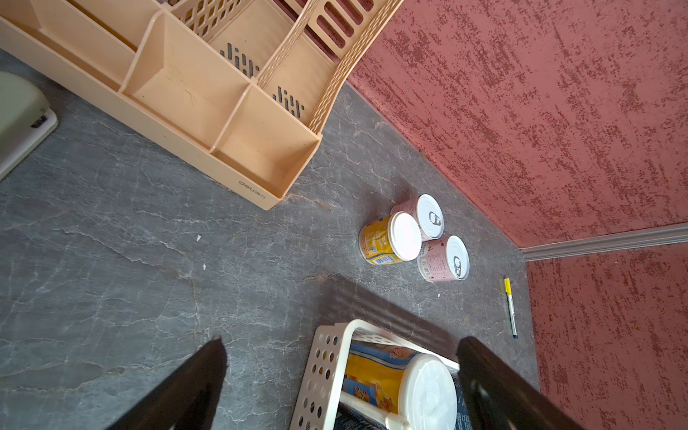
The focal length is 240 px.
Query: Is the gap between the fingertips and the beige file organizer near column 213, row 75 smaller than 0.5 m? Reply YES or NO.
Result: YES
Query: For alignment with the yellow can near column 390, row 238, would you move the gripper left or right?
Result: right
Query: How far does the pink can near column 443, row 260 sit to either side of the jaws?
Result: right 0.178 m
Query: How far is the pink can near column 443, row 260 beyond where the jaws currently end, along the gripper axis?
Result: approximately 0.280 m
Query: Along the direction of approach, how far does the yellow can near column 390, row 238 lie ahead of the tips?
Result: approximately 0.221 m
